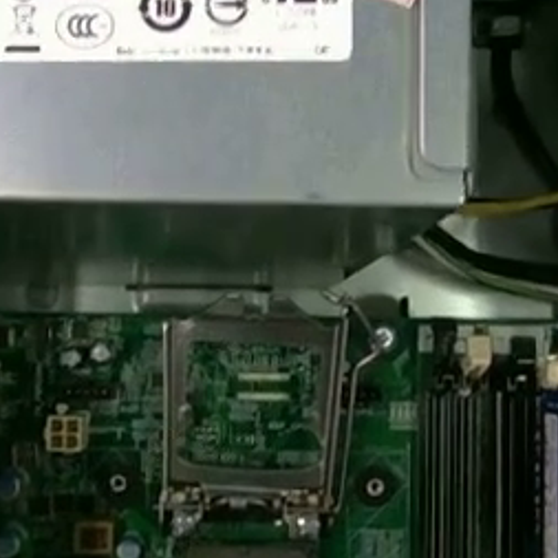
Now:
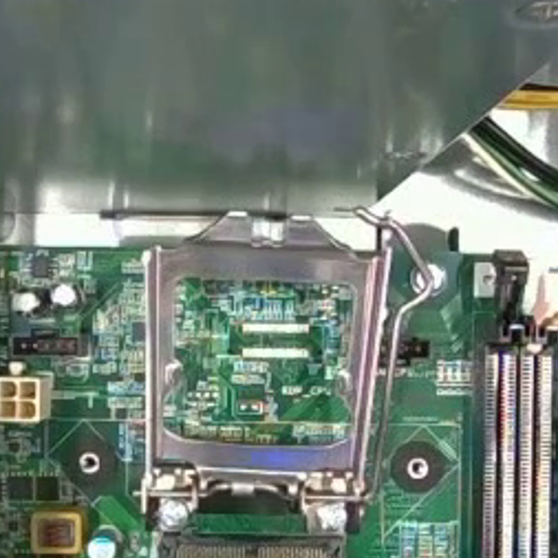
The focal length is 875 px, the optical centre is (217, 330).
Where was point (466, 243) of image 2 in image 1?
[414, 309]
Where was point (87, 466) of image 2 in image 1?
[116, 485]
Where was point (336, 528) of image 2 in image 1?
[311, 534]
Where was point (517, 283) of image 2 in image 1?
[448, 343]
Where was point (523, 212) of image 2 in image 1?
[460, 285]
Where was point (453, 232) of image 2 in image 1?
[404, 301]
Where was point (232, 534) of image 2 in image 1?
[230, 539]
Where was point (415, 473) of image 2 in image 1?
[373, 490]
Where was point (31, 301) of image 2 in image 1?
[75, 357]
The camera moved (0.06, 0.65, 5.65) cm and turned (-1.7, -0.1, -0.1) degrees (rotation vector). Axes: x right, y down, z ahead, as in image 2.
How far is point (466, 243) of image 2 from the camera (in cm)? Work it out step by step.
In image 1: (414, 309)
Lens distortion: small
Corrected for the turn = (414, 309) rotated by (1.7, 0.1, 0.1) degrees = (416, 283)
Disparity in x = 416 − 466 = -50 px
Pixels from centre = 416 − 217 = 199 px
Depth = (focal length × move right − pixels from centre × move ahead) ÷ disparity = (875 × 0.06 − 199 × 5.65) ÷ (-50) = (52.5 − 1124.35) ÷ (-50) = -1071.85 ÷ (-50) = 21.4 cm
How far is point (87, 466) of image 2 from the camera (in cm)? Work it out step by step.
In image 1: (116, 485)
Lens distortion: small
Corrected for the turn = (116, 485) rotated by (1.7, 0.1, 0.1) degrees = (118, 458)
Disparity in x = 118 − 87 = 31 px
Pixels from centre = 118 − 217 = -99 px
Depth = (focal length × move right − pixels from centre × move ahead) ÷ disparity = (875 × 0.06 − (-99) × 5.65) ÷ 31 = (52.5 − (-559.35)) ÷ 31 = 611.85 ÷ 31 = 19.7 cm
